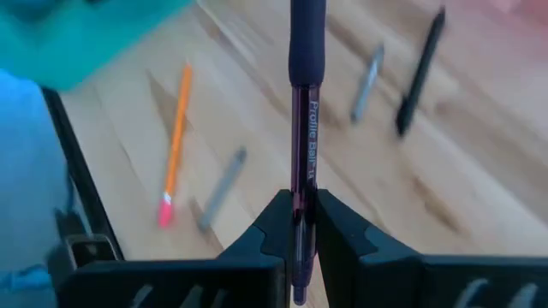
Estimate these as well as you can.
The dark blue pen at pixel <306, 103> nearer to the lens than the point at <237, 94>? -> yes
